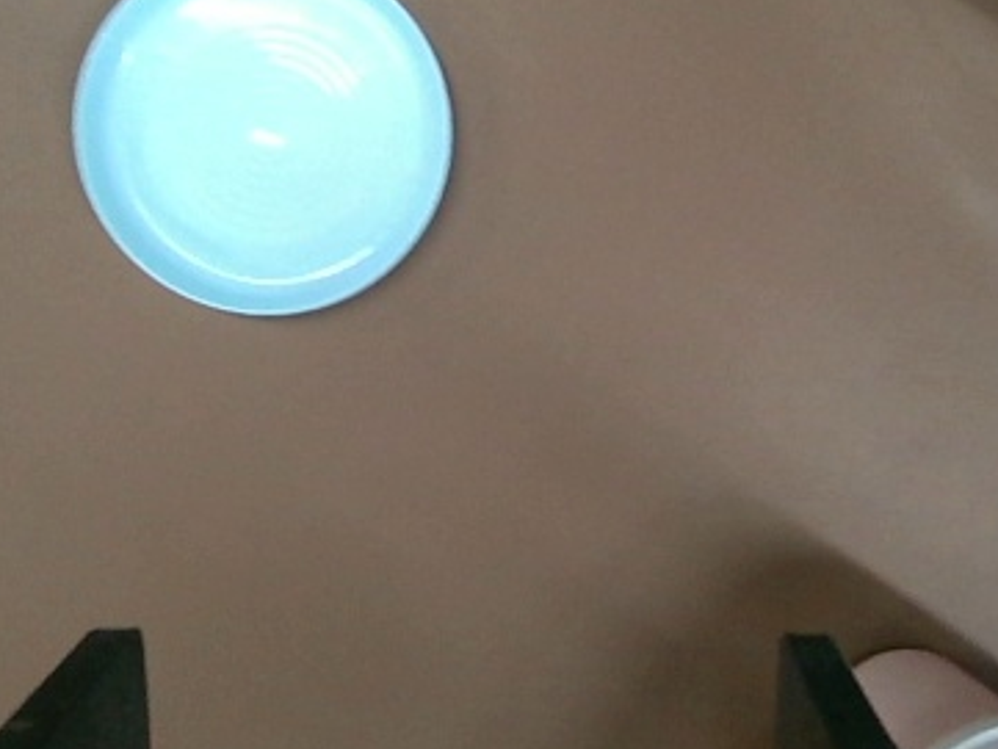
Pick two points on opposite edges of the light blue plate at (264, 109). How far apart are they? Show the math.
Actual size ~ 18.7 cm
Edge pixels: (76, 128), (452, 128)
Size in pixels = 452 - 76 = 376 px
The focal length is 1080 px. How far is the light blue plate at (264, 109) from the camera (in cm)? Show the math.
Depth = focal length * actual size / size in pixels = 1080 * 18.7 / 376 = 53.7 cm
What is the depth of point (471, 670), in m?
0.587
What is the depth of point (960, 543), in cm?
60.4
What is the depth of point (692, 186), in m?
0.574
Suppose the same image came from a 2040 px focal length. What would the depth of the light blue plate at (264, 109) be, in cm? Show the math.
Depth = focal length * actual size / size in pixels = 2040 * 18.7 / 376 = 101.5 cm
